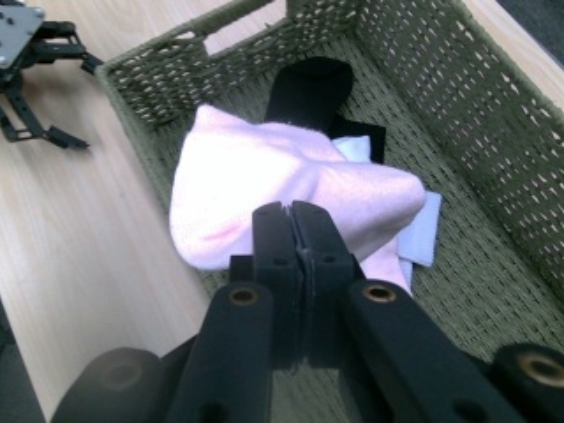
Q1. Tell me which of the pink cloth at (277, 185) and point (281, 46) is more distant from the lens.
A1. point (281, 46)

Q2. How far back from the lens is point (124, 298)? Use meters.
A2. 0.347 m

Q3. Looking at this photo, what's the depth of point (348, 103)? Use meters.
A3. 0.390 m

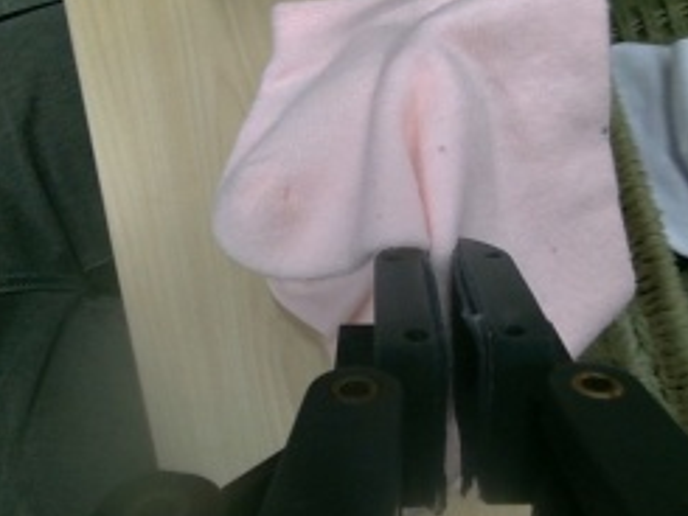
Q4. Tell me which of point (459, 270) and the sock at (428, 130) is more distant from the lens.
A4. the sock at (428, 130)

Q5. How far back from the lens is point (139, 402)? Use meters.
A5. 0.380 m

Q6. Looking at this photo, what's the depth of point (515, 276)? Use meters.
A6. 0.094 m

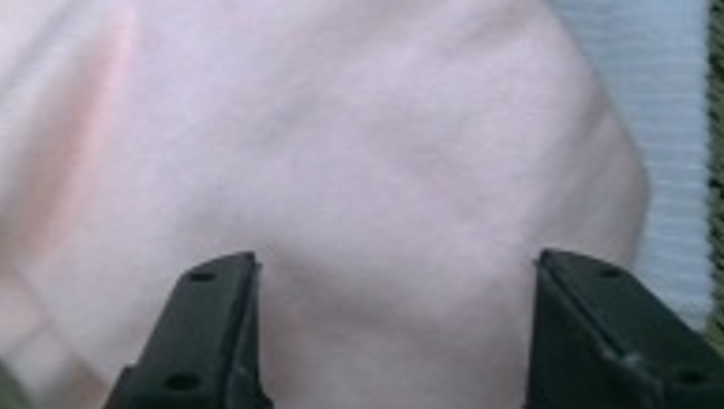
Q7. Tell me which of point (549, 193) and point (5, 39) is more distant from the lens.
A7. point (5, 39)

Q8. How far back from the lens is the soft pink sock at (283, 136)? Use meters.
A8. 0.113 m

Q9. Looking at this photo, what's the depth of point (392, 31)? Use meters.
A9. 0.116 m

